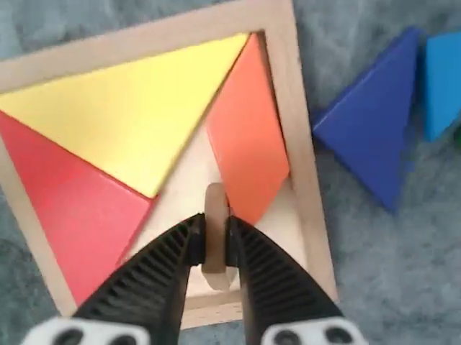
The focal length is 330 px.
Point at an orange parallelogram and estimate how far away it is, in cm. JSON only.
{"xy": [248, 143], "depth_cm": 12.0}
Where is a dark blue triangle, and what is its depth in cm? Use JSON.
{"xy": [374, 137], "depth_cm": 11.7}
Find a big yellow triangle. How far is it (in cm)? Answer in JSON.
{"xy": [130, 108], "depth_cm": 11.9}
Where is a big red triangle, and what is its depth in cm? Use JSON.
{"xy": [69, 215], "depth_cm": 13.3}
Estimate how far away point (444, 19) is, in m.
0.111
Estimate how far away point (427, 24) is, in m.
0.112
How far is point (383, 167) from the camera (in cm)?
12.0
